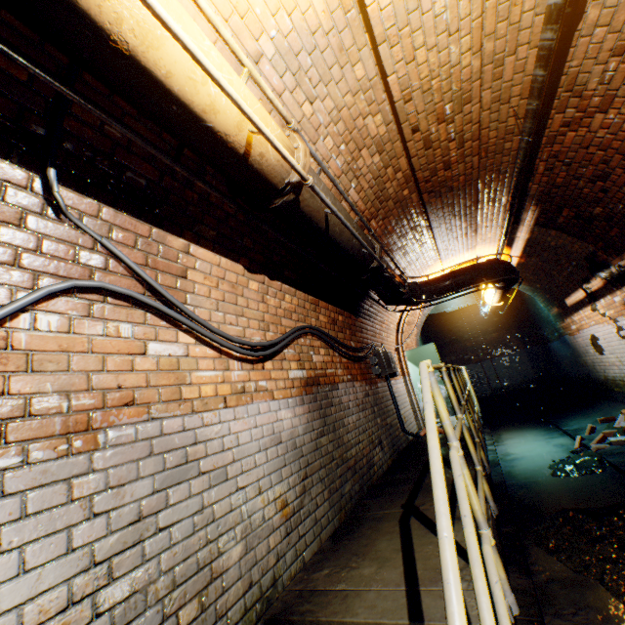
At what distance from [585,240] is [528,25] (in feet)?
14.7

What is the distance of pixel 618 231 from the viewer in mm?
4879

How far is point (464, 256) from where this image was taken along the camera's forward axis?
7762 millimetres

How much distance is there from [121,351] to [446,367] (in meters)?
3.20

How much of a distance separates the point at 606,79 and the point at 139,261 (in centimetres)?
448

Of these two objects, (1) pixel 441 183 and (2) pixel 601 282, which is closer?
(1) pixel 441 183

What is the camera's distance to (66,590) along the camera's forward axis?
4.02 ft

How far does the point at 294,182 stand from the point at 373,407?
13.7 feet

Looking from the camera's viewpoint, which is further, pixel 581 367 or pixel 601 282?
pixel 581 367

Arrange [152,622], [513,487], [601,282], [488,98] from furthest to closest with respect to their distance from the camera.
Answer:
[601,282] > [513,487] > [488,98] > [152,622]

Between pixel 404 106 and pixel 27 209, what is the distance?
3255mm

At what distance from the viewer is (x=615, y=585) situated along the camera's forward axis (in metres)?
2.77

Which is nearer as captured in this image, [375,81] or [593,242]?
[375,81]

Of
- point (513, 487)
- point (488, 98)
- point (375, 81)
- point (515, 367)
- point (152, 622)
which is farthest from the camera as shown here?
point (515, 367)

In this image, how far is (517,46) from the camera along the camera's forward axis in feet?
9.43

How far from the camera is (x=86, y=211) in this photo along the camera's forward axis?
5.48 feet

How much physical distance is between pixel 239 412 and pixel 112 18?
7.30 feet

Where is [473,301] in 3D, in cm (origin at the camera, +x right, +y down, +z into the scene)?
(1483, -104, 2884)

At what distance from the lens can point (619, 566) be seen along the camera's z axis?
2893 millimetres

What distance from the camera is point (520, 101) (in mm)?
3457

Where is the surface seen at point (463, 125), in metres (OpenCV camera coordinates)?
(1.74, -2.15, 3.60)

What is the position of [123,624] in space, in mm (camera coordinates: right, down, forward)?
(-814, 1344, 1346)

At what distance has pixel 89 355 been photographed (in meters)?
1.56
